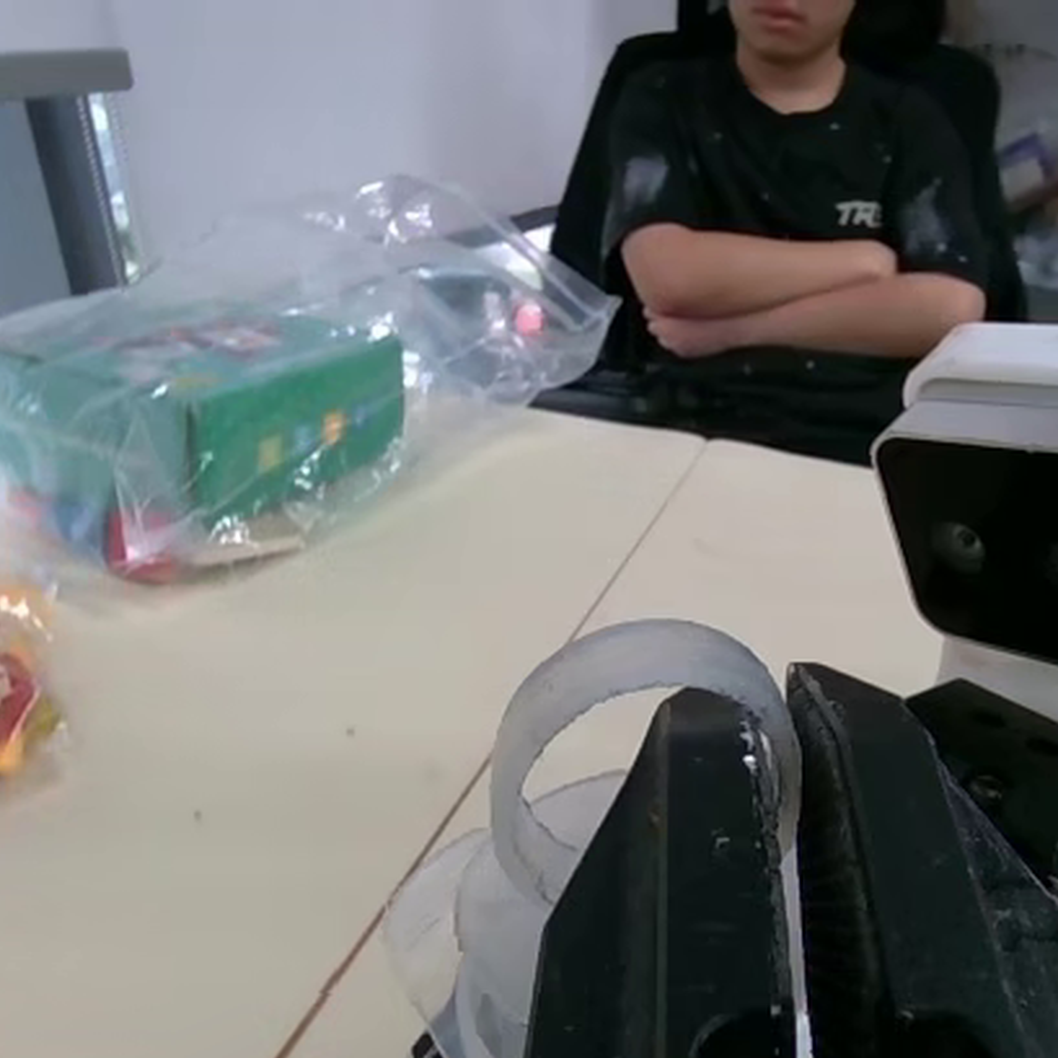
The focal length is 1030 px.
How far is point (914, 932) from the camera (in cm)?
6.2
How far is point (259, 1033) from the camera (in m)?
0.279
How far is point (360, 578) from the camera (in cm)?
48.6
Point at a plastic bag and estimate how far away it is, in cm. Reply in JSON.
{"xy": [182, 420], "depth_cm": 43.2}
